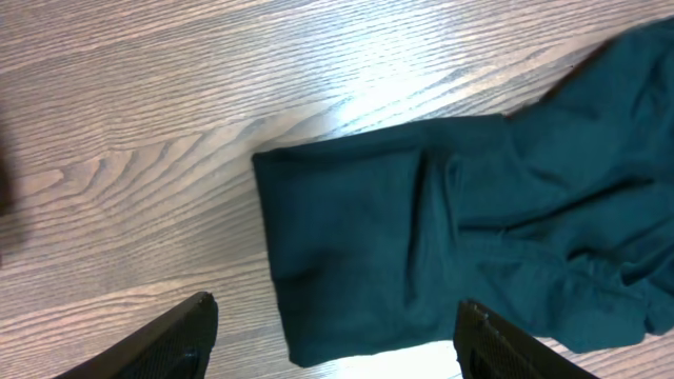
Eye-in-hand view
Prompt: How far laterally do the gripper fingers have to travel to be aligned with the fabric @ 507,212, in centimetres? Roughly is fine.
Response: 16 centimeters to the right

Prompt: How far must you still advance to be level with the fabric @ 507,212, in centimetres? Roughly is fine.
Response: 20 centimeters

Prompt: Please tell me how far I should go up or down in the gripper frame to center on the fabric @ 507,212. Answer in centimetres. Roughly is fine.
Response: 8 centimeters down

